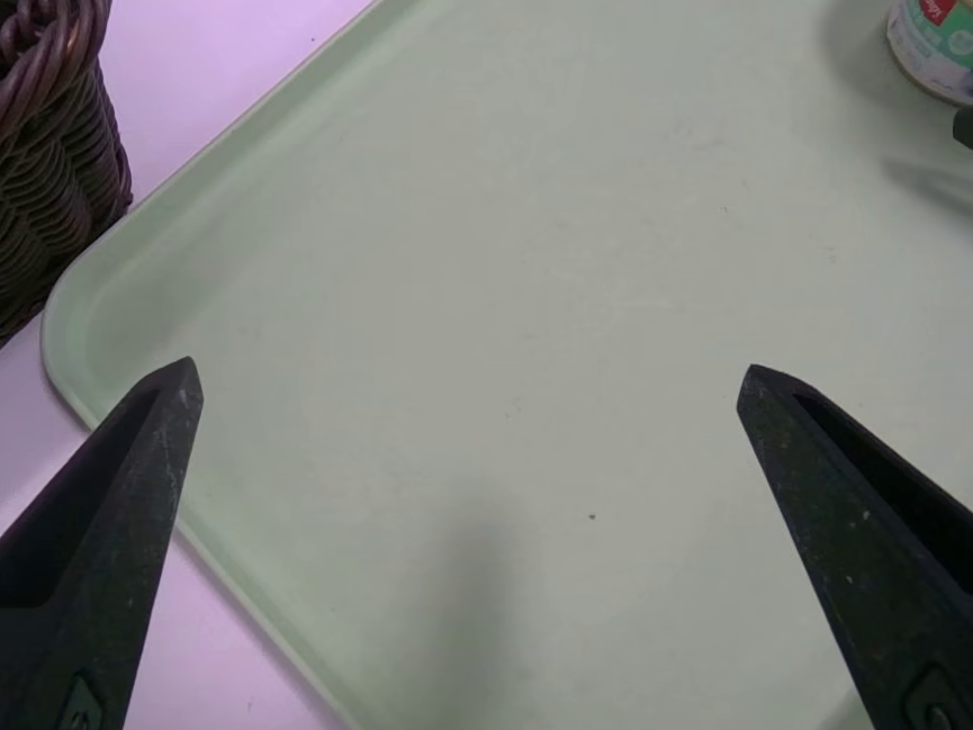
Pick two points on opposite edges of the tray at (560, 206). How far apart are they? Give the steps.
Actual span ≈ 27.4 cm
Edge pixels: (296, 663), (940, 104)
Span in pixels = √((940 − 296)² + (663 − 104)²) = 853 px
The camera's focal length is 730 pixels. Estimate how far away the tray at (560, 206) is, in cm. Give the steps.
Depth = focal length × actual span ÷ span in pixels = 730 × 27.4 ÷ 853 = 23.4 cm
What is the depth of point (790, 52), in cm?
25.2
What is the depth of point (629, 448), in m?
0.217
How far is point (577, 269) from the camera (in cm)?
23.7
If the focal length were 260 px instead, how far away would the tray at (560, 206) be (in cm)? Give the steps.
Depth = focal length × actual span ÷ span in pixels = 260 × 27.4 ÷ 853 = 8.4 cm
